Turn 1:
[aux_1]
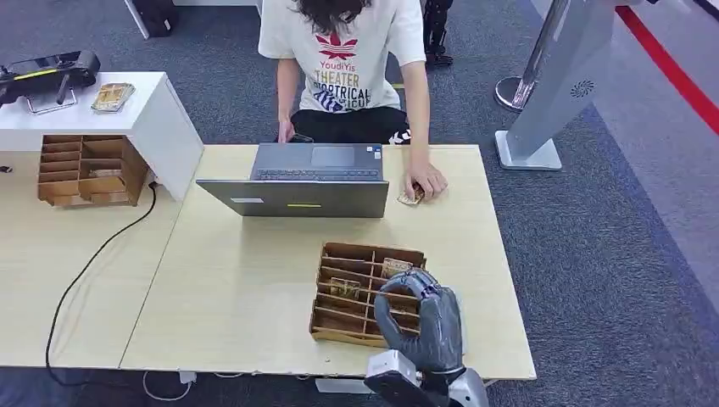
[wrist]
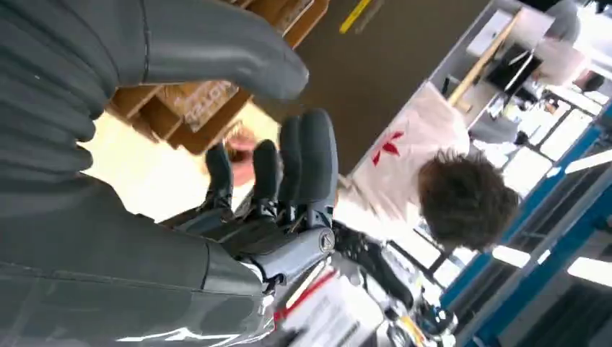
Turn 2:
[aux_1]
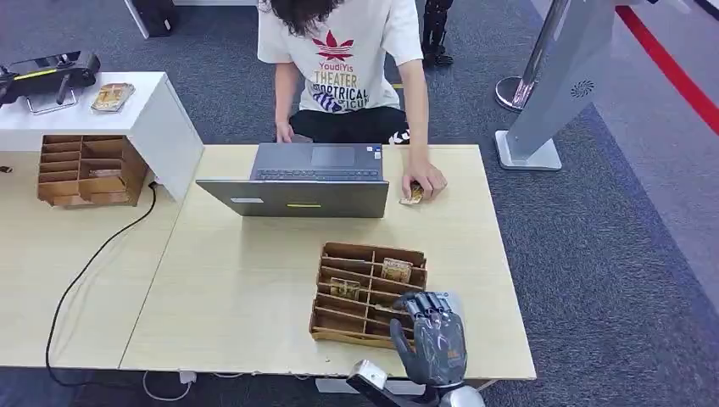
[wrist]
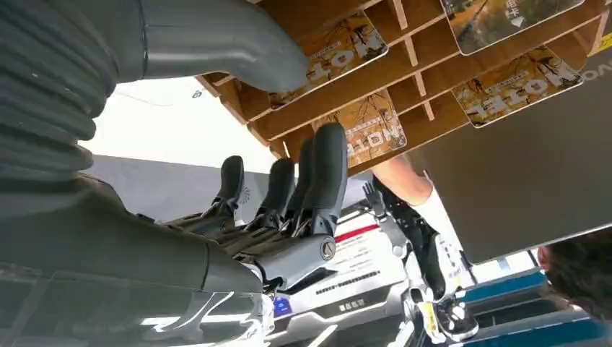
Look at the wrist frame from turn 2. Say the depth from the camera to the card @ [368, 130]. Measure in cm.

about 20.7 cm

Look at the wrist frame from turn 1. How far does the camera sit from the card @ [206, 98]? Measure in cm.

about 26.2 cm

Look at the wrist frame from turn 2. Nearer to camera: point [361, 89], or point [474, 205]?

point [361, 89]

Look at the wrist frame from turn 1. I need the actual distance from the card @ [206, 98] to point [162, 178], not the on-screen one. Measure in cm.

about 28.1 cm

